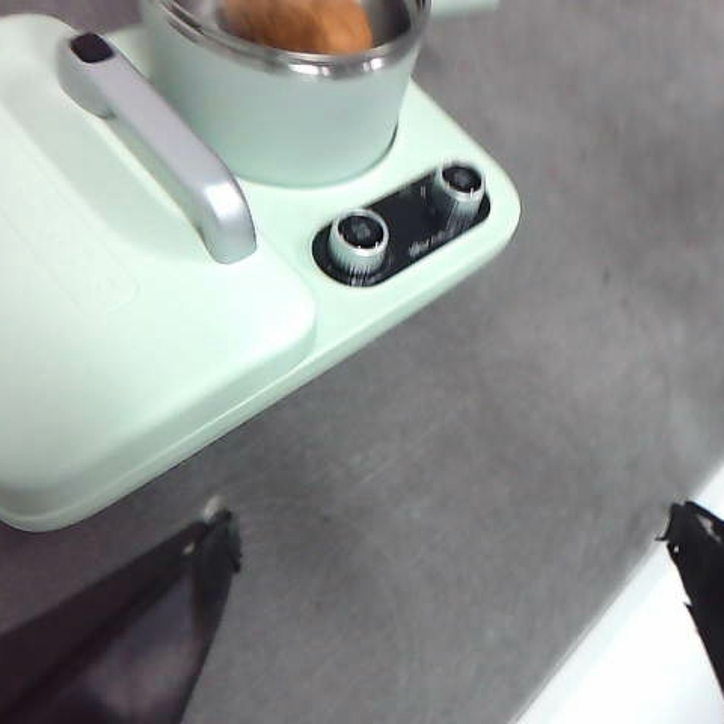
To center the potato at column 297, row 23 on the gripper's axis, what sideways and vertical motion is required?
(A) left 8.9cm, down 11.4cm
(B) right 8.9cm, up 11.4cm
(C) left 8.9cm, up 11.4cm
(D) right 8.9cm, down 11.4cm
(C) left 8.9cm, up 11.4cm

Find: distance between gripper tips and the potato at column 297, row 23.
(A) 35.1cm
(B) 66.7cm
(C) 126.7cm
(A) 35.1cm

